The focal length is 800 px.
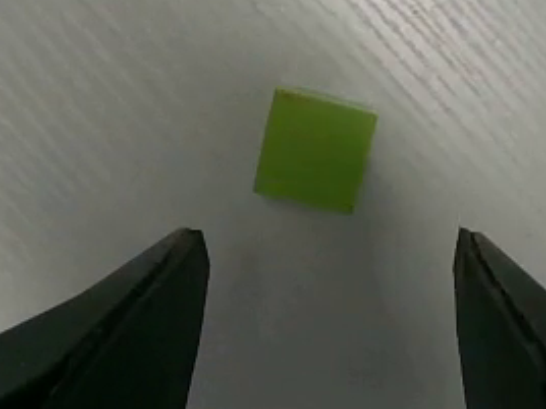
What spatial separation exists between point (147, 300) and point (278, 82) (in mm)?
99

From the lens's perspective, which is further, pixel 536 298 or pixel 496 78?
pixel 496 78

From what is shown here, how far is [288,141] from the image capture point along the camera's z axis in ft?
0.589

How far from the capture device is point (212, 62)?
0.658 ft

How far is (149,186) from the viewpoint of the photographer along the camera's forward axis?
209mm

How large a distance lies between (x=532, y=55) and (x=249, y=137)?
7.5cm

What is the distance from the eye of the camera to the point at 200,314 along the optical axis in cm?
14.9

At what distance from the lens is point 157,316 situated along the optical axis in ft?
0.391

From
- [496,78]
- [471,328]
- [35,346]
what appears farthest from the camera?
[496,78]

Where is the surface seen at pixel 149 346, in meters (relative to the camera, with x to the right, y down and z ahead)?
(-0.017, 0.020, 0.116)

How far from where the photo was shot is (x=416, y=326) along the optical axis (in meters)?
0.214

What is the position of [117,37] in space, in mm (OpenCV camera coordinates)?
(-38, -41, 200)

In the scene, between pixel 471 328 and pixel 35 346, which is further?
pixel 471 328

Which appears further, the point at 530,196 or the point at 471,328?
the point at 530,196

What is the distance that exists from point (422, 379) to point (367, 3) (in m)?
0.102

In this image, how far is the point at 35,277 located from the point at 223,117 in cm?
6.5

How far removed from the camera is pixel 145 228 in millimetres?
211

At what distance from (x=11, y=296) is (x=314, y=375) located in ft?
0.270

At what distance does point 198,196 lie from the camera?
20.9 cm

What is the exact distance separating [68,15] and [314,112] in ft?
0.225

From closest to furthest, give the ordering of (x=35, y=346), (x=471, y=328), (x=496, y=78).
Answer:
(x=35, y=346)
(x=471, y=328)
(x=496, y=78)

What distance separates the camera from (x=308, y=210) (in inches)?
8.19

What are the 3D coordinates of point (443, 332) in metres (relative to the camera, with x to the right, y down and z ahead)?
(0.046, 0.035, 0.214)
